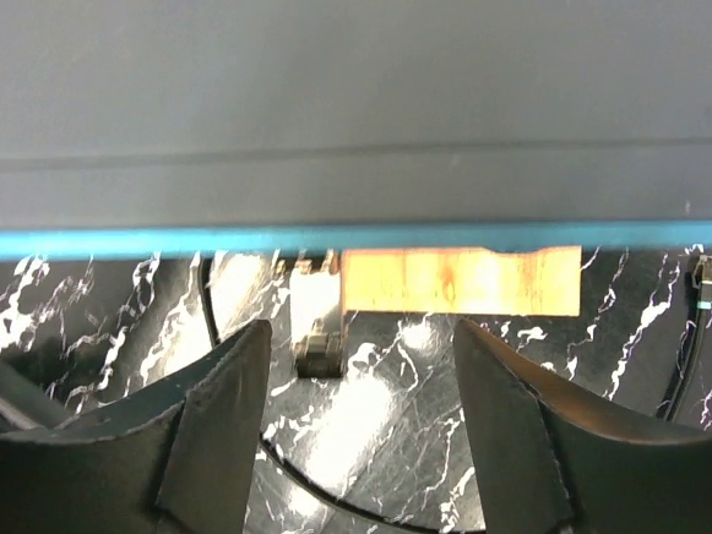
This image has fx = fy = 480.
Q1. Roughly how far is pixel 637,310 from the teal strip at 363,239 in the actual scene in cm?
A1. Just about 38.5 centimetres.

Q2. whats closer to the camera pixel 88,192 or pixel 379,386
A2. It's pixel 88,192.

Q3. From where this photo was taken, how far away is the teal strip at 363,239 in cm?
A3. It's roughly 9.9 centimetres from the lens.

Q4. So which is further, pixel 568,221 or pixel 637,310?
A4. The farther one is pixel 637,310.

